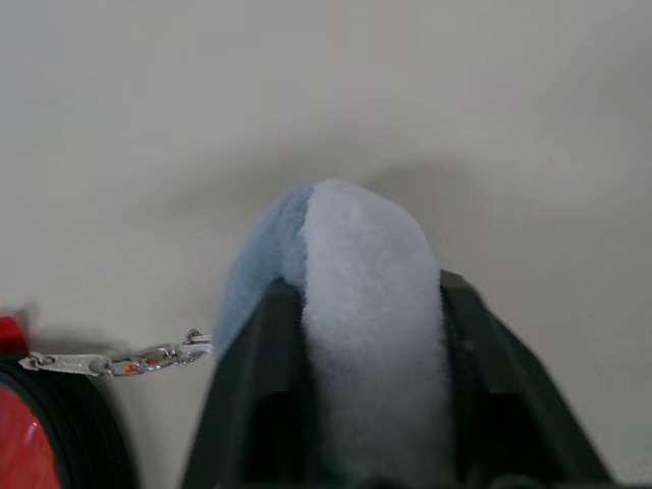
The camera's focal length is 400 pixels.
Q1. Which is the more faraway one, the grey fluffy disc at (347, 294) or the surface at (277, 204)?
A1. The surface at (277, 204).

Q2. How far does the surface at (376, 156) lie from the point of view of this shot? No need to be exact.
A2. 125 mm.

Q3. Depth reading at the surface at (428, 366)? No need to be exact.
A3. 66 mm.

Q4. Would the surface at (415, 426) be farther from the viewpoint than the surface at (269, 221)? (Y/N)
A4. N.

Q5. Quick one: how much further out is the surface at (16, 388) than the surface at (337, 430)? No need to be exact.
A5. 86 mm.

